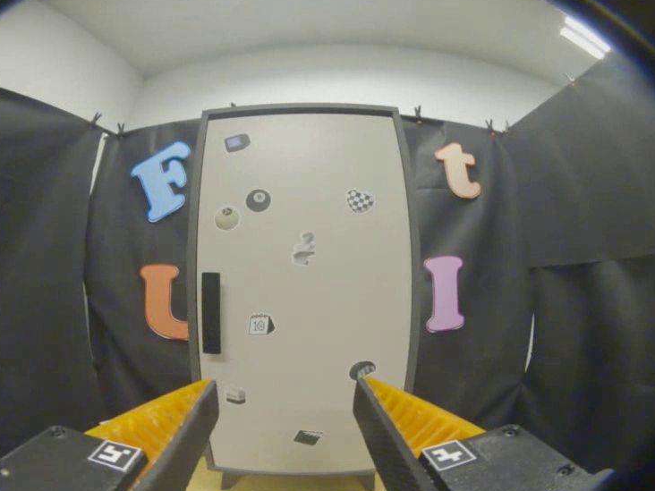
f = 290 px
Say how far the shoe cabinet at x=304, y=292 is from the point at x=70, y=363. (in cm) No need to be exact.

97 cm

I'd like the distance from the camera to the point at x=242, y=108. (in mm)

521 mm

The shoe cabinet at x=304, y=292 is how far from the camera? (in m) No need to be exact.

0.45 m

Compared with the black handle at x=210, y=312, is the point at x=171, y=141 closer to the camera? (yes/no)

no

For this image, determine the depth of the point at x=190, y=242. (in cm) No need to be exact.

45 cm

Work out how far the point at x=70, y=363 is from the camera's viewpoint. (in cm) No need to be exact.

66 cm

